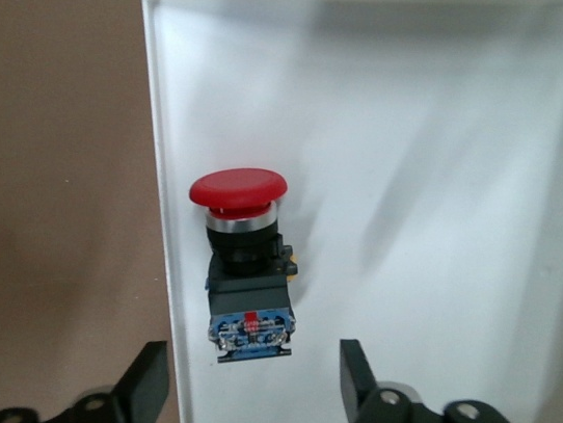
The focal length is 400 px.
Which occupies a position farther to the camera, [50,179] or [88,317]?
[88,317]

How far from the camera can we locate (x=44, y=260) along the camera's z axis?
327 millimetres

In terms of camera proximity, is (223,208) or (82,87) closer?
(223,208)

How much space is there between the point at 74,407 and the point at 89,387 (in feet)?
1.00

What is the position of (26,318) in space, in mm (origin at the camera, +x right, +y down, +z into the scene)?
(-218, 92, 341)

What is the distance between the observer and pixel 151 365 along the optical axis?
0.14 meters

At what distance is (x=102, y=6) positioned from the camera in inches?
11.05

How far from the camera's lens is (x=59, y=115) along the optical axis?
29.9cm

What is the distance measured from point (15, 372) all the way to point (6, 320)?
54mm

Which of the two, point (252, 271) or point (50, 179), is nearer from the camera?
point (252, 271)

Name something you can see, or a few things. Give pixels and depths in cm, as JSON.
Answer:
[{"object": "red button", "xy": [245, 261], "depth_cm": 24.2}]

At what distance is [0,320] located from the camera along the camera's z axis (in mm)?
339

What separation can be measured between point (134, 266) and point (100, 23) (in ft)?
0.62

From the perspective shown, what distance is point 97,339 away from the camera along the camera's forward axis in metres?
0.35

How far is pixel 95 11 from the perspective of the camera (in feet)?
0.92

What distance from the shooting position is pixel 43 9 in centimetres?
27.7

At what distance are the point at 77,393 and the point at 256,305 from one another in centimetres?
24.7

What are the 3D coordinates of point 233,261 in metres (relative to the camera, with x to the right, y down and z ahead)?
(-0.029, 0.030, 0.243)
